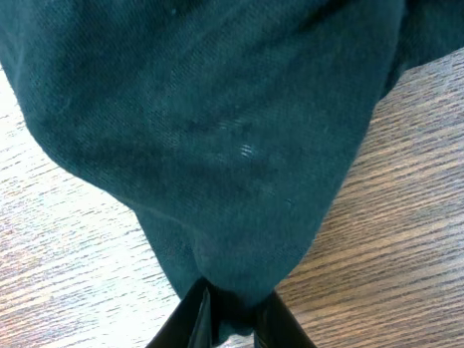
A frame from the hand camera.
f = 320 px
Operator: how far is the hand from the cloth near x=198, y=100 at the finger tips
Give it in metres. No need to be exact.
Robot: About 0.06 metres.
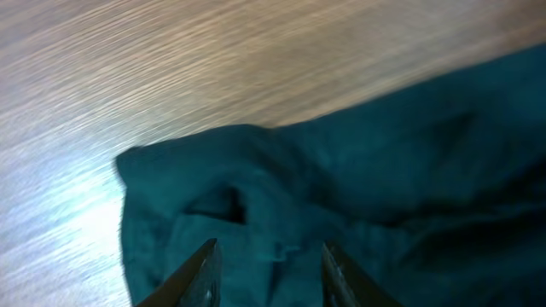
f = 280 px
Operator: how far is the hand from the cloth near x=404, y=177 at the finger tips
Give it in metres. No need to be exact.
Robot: About 0.13 metres.
